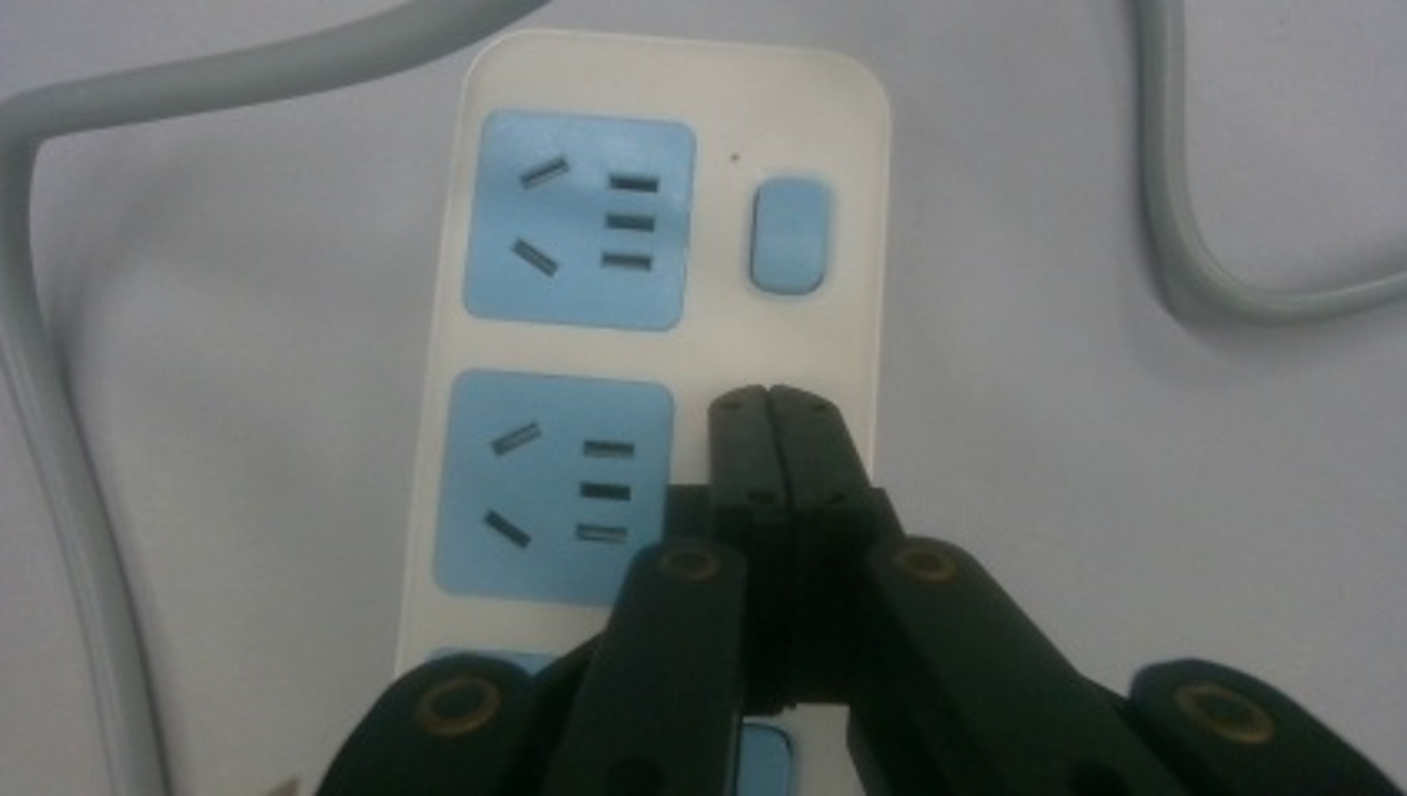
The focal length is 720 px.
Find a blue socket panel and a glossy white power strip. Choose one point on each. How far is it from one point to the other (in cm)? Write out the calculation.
Blue socket panel: at (552, 489), depth ≈ 10.9 cm
Glossy white power strip: at (665, 101), depth ≈ 11.5 cm
Offset across the image ≈ 6.3 cm
Depth offset = 11.5 - 10.9 = 0.6 cm
Straight-line distance = sqrt(offset across the image^2 + depth offset^2) = sqrt(6.3^2 + 0.6^2) = 6.3 cm
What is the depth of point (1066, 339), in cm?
14.2
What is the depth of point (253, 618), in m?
0.135
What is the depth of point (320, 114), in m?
0.143
